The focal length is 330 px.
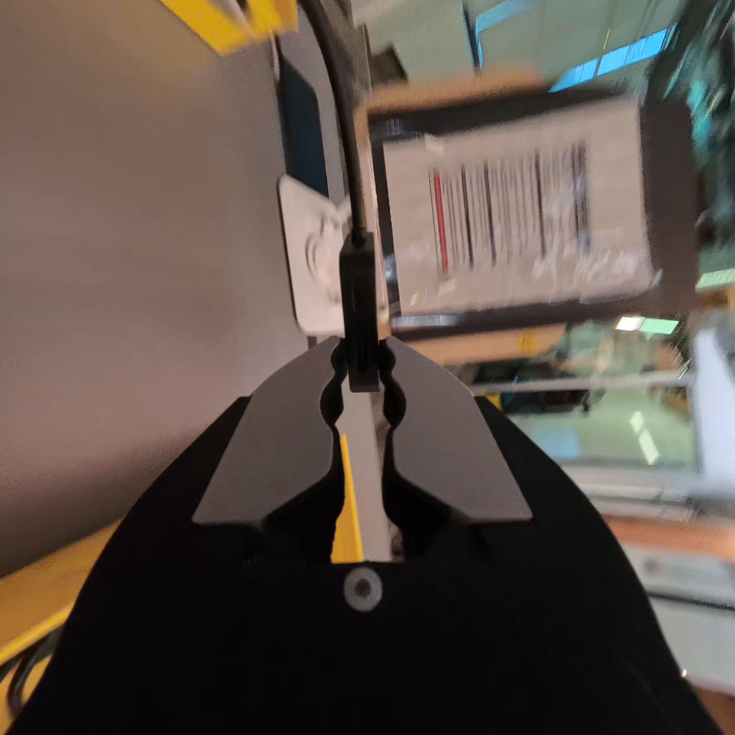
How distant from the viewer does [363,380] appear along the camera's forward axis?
0.437ft

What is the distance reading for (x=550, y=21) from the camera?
3316 millimetres

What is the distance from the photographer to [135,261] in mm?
279

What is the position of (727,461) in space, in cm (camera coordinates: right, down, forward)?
(334.2, 86.0, 307.5)

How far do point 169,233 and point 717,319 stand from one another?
3.93 meters

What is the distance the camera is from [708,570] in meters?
3.79

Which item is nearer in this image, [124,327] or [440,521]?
[440,521]

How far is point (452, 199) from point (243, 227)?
9.99 inches

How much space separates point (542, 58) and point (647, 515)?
4911 mm

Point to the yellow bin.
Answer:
[230, 18]

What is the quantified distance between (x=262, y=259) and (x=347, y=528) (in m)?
0.34

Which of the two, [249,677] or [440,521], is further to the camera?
[440,521]

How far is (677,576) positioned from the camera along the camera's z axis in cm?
391.6

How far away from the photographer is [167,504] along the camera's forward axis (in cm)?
6.7

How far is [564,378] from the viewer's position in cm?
379.2

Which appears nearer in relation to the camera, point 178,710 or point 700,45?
point 178,710

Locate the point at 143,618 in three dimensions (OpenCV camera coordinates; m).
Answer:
(-0.034, 0.038, 0.051)

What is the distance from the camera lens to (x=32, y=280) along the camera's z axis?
0.721 ft
